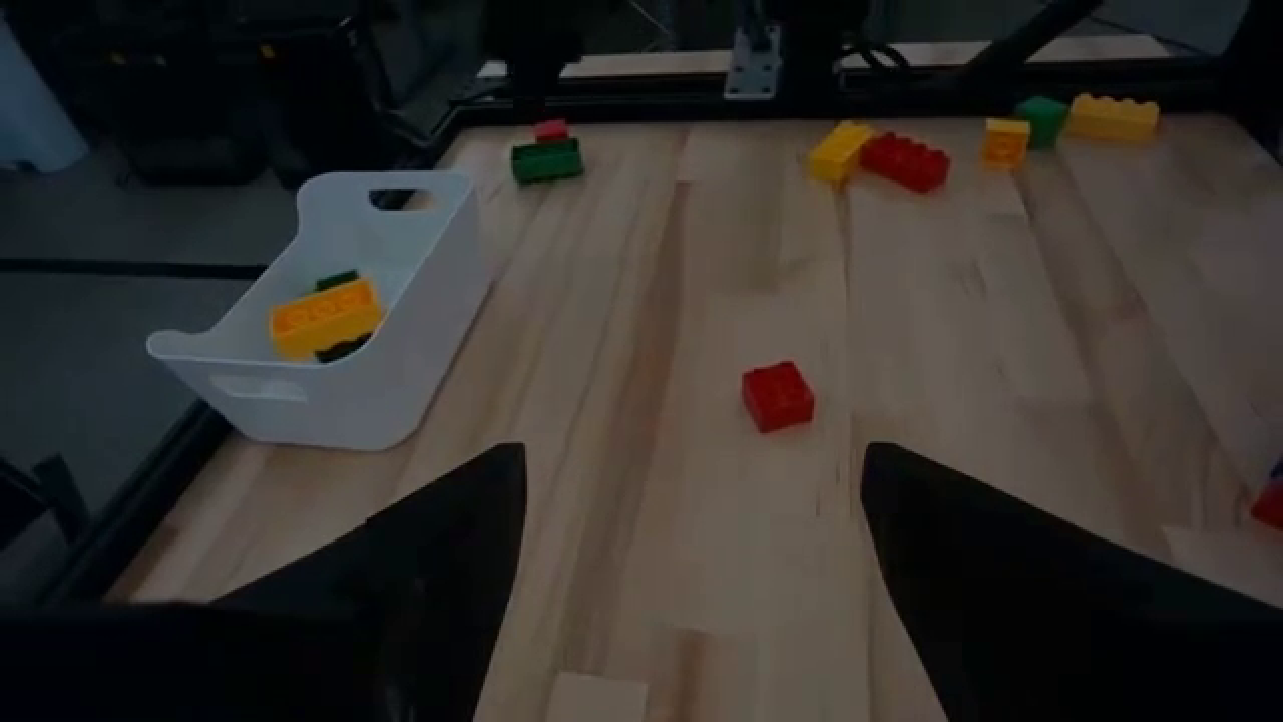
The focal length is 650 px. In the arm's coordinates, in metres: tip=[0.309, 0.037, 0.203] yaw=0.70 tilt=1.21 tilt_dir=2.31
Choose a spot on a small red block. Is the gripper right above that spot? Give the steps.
Small red block: at (778, 396)
Where the gripper would land: below the image
Error right in the image ~ 0.048 m
Error up in the image ~ 0.195 m
Image right, in the arm's axes = (cos(yaw), sin(yaw)) = (cos(0.70), sin(0.70)) = (0.765, 0.644)
Image up, in the arm's axes = (-sin(yaw), cos(yaw)) = (-0.644, 0.765)
Move = error right * image right + error up * image up = 0.048 * (0.765, 0.644) + 0.195 * (-0.644, 0.765) = (-0.089, 0.180) m
Target = tip + move = (0.309, 0.037) + (-0.089, 0.180) = (0.220, 0.217) m
Length of the move = sqrt((-0.089)**2 + 0.180**2) = 0.201 m
Lined up (within 0.02 m)? 0.201 >= 0.02, so no
